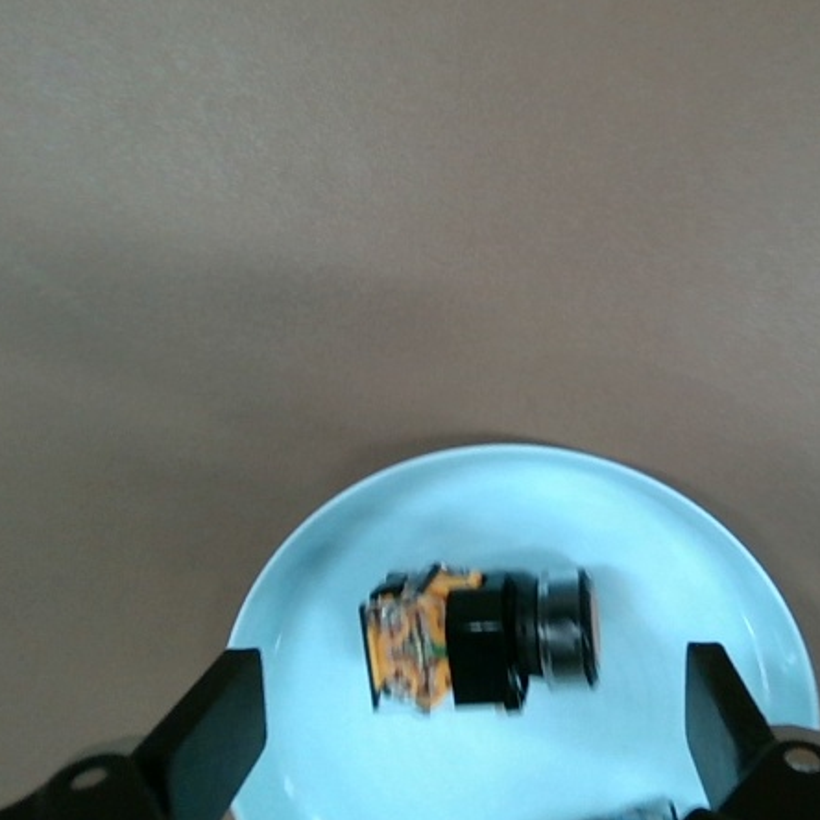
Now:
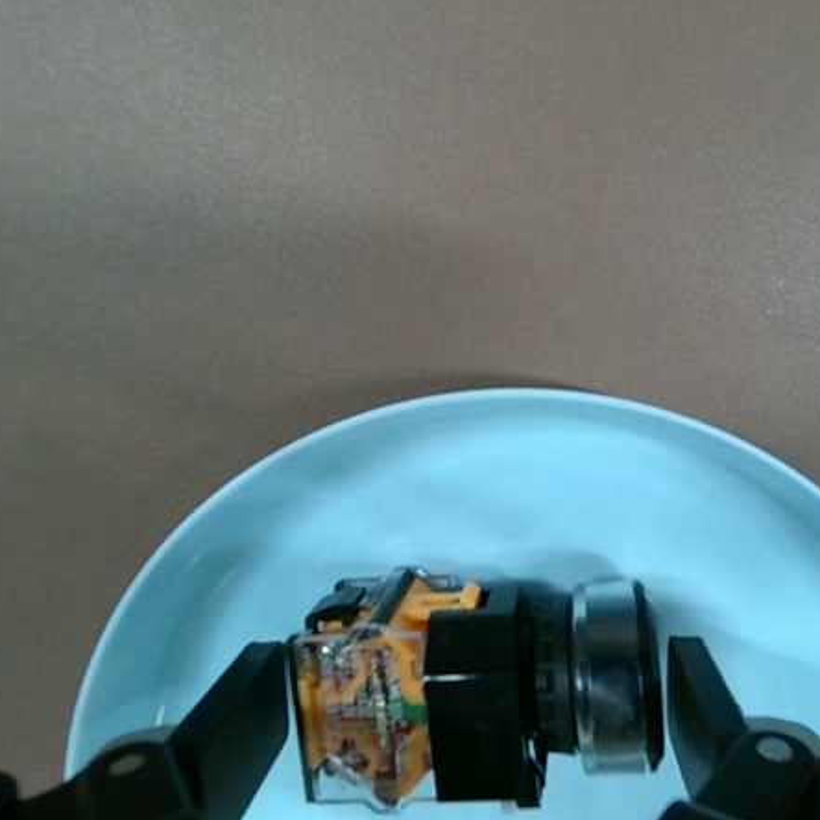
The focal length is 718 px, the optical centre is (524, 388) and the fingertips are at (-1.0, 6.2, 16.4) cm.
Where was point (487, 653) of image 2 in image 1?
[485, 615]
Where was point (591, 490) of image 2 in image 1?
[553, 507]
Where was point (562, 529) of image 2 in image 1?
[535, 534]
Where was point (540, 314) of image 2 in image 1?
[514, 380]
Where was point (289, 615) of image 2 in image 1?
[357, 595]
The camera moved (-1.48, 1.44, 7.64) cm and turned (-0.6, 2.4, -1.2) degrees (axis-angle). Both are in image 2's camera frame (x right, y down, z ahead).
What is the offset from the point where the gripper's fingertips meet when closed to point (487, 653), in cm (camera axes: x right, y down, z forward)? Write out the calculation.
In image 1: (485, 615)
Lens distortion: small
Without the rotation = (485, 615) rotated by (0.6, -2.4, 1.2) degrees = (450, 606)
Parallax in y = 606 - 653 = -47 px
Pixels from centre = 606 - 388 = 218 px
Depth = (focal length · move down - pixels from centre · move ahead) / parallax = (718 · 1.44 - 218 · 7.64) / (-47) = (1033.92 - 1665.52) / (-47) = -631.6 / (-47) = 13.4 cm
Right of the camera = (x - centre x) · depth / focal length = (487 - 524) · 13.4 / 718 = -0.7 cm
Down from the camera = (y - centre y) · depth / focal length = (653 - 388) · 13.4 / 718 = 4.9 cm
From the fingertips = (right, down, depth) - fingertips = (-0.7, 4.9, 13.4) - (-1.0, 6.2, 16.4) = (0.3, -1.3, -3.0) cm
Between the fingers? maybe
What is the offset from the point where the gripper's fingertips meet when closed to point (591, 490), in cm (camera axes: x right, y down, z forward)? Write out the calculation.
In image 1: (553, 507)
Lens distortion: small
Without the rotation = (553, 507) rotated by (0.6, -2.4, 1.2) degrees = (520, 499)
Parallax in x = 520 - 591 = -71 px
Pixels from centre = 520 - 524 = -4 px
Depth = (focal length · move right - pixels from centre · move ahead) / parallax = (718 · (-1.48) - (-4) · 7.64) / (-71) = (-1062.64 - (-30.56)) / (-71) = -1032.08 / (-71) = 14.5 cm
Right of the camera = (x - centre x) · depth / focal length = (591 - 524) · 14.5 / 718 = 1.4 cm
Down from the camera = (y - centre y) · depth / focal length = (490 - 388) · 14.5 / 718 = 2.1 cm
From the fingertips = (right, down, depth) - fingertips = (1.4, 2.1, 14.5) - (-1.0, 6.2, 16.4) = (2.4, -4.1, -1.9) cm
Between the fingers? no
